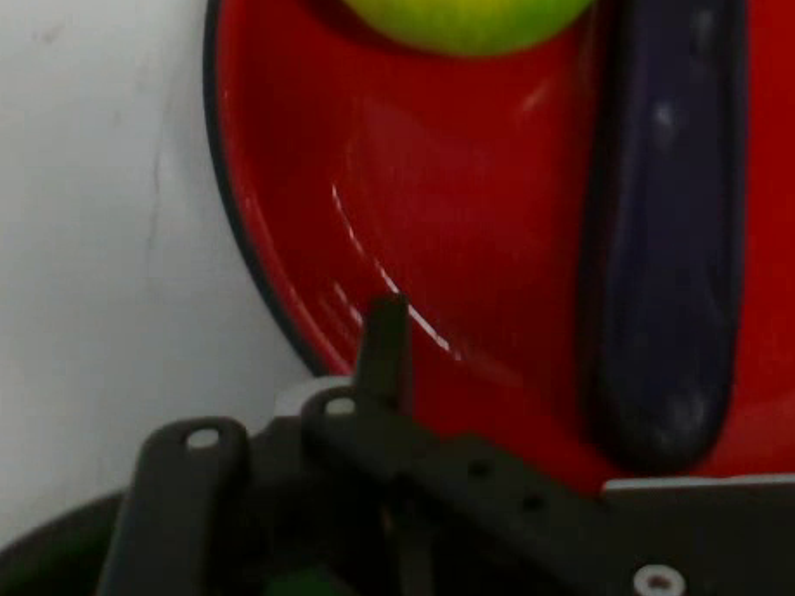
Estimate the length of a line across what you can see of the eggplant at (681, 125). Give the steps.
True span ≈ 3.5 cm
Opposite edges: (597, 122), (748, 129)
Apparent span = √((748 - 597)² + (129 - 122)²) = 151 px
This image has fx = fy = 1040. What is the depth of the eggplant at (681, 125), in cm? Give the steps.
Distance from the camera = focal length × true span / apparent span = 1040 × 3.5 / 151 = 24.1 cm
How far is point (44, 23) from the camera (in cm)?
28.3
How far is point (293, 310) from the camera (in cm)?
24.4
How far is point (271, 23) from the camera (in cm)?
27.5
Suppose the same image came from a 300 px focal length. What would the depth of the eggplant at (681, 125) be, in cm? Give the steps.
Distance from the camera = focal length × true span / apparent span = 300 × 3.5 / 151 = 7.0 cm
